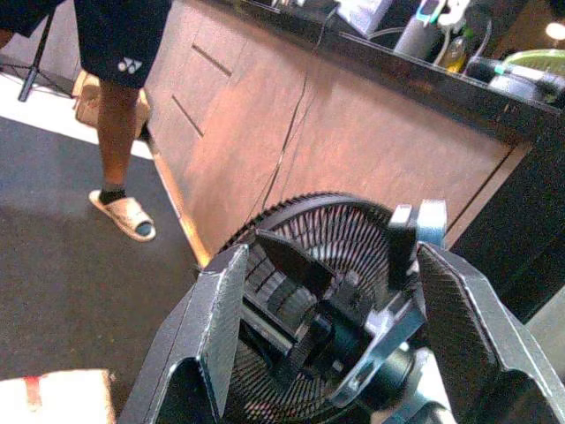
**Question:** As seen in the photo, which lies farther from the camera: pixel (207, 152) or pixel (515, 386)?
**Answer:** pixel (207, 152)

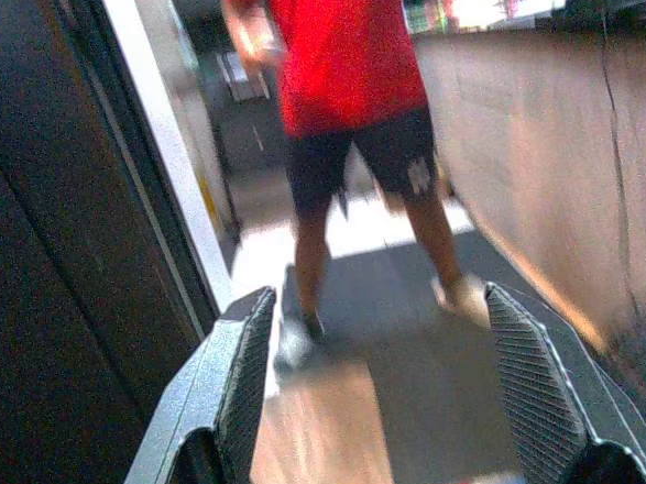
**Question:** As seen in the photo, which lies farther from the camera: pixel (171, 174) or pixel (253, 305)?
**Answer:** pixel (171, 174)

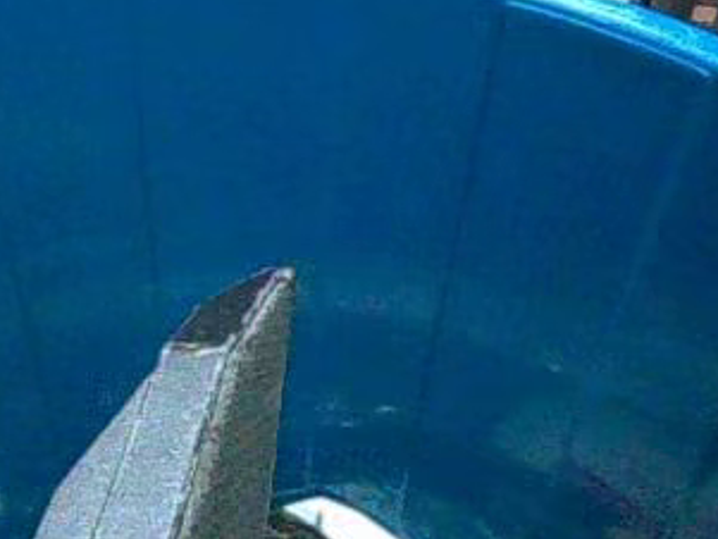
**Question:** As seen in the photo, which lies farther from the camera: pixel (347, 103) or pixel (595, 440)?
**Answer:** pixel (595, 440)

